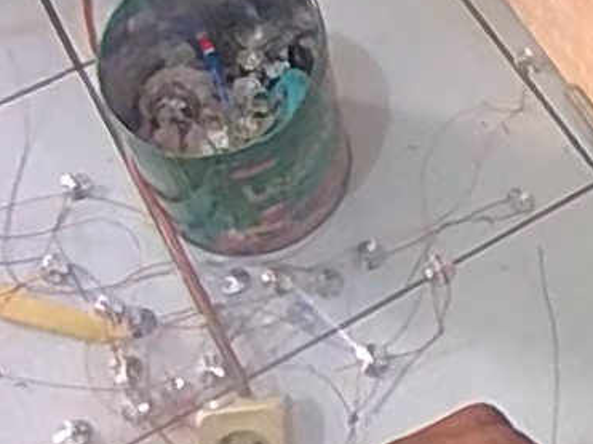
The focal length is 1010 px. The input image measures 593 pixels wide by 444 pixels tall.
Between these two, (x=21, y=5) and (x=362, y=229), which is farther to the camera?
(x=21, y=5)

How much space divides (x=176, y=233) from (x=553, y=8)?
0.312 m

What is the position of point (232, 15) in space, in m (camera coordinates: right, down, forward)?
(-0.047, -0.152, 0.738)

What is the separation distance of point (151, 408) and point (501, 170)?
29.5 centimetres

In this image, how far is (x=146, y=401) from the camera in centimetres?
68.4

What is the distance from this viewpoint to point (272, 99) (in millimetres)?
728

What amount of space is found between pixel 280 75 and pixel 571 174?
22.6 centimetres

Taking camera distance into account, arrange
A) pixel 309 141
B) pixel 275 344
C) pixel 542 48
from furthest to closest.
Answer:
pixel 542 48
pixel 275 344
pixel 309 141

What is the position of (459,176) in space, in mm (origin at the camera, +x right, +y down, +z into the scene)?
(120, -33, 735)

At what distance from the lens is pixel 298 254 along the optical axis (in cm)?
72.2

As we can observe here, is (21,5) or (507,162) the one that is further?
(21,5)

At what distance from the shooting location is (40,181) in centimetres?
75.9

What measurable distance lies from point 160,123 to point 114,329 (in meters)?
0.144

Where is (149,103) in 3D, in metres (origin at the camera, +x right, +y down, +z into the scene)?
(-0.100, -0.082, 0.701)

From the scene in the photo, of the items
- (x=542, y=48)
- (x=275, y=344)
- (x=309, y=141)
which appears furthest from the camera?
(x=542, y=48)

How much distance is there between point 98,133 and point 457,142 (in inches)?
10.61

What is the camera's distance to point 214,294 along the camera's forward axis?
70.9 cm

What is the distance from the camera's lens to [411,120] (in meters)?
0.755

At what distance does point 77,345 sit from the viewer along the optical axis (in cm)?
70.7

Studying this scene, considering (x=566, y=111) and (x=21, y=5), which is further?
(x=21, y=5)

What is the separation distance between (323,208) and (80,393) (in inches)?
7.91

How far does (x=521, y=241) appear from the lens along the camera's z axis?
71.1 cm

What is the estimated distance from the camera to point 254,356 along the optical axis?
69.3cm
